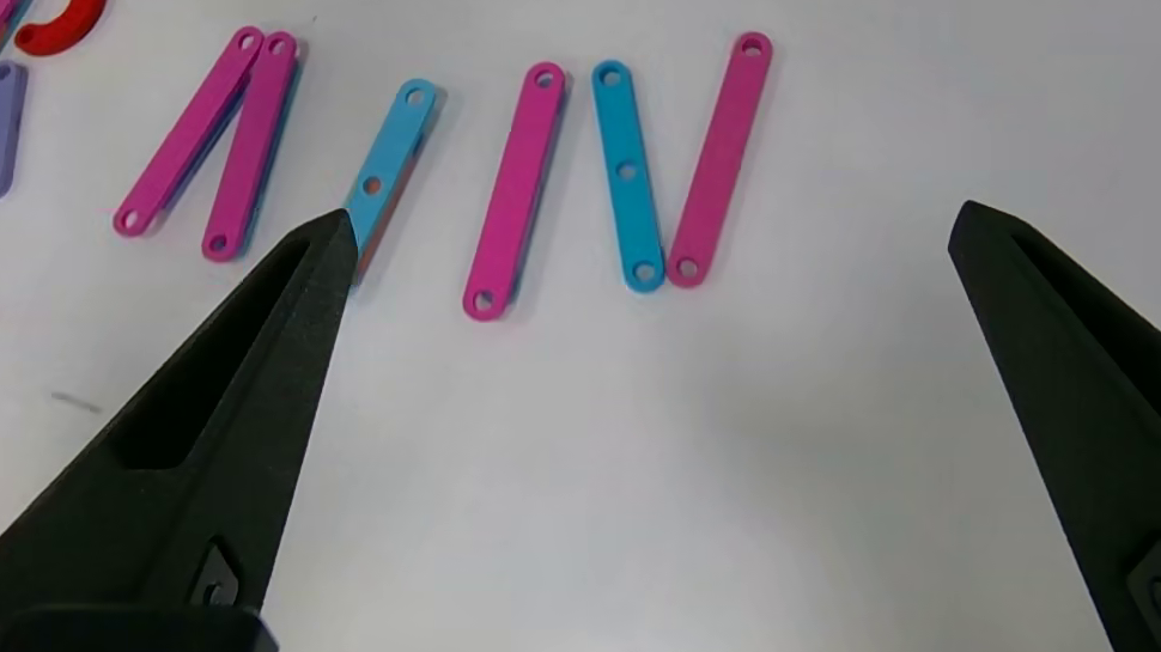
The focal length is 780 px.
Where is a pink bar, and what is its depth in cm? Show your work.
Pixel: (526, 152)
Endpoints: (481, 320), (552, 64)
Apparent size = sqrt((552 - 481)^2 + (320 - 64)^2) = 266 px
True size ≈ 12.8 cm
Depth = focal length * true size / apparent size = 780 * 12.8 / 266 = 37.5 cm
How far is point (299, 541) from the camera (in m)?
0.33
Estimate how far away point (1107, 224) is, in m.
0.31
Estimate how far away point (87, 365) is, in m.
0.38
